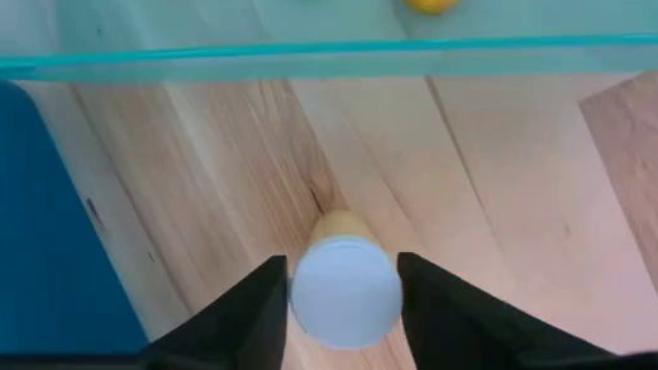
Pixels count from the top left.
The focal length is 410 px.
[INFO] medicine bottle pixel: (346, 289)
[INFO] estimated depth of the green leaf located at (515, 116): Not in this picture.
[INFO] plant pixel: Not in this picture.
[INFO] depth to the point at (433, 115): 0.15 metres.
